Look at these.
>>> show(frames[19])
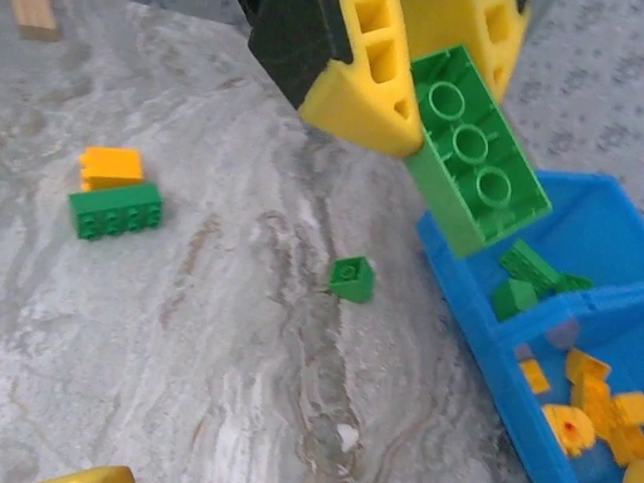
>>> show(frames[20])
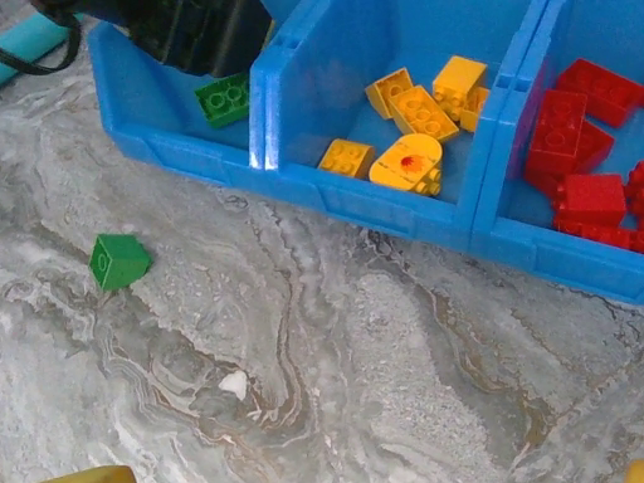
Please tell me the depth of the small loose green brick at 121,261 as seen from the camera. about 36 centimeters
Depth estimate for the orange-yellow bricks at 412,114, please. about 41 centimeters
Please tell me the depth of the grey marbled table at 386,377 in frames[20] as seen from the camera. about 33 centimeters
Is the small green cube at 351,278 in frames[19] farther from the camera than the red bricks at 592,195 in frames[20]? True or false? true
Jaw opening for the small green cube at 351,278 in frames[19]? about 4 centimeters
